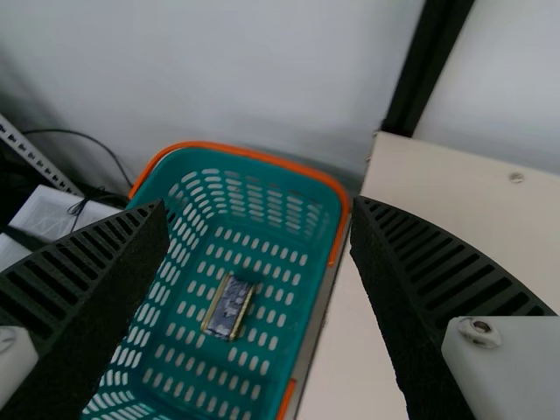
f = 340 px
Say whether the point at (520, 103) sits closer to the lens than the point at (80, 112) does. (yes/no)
yes
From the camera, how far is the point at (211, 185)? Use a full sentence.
The camera depth at the point at (211, 185) is 21.9 in.
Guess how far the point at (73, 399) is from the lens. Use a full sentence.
As far as I can tell, the point at (73, 399) is 3.1 in from the camera.
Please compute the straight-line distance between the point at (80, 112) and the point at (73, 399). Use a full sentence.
The vector from the point at (80, 112) to the point at (73, 399) has a length of 33.9 in.
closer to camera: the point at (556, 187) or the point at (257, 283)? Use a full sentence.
Between the point at (556, 187) and the point at (257, 283), the one closer to the camera is the point at (556, 187).
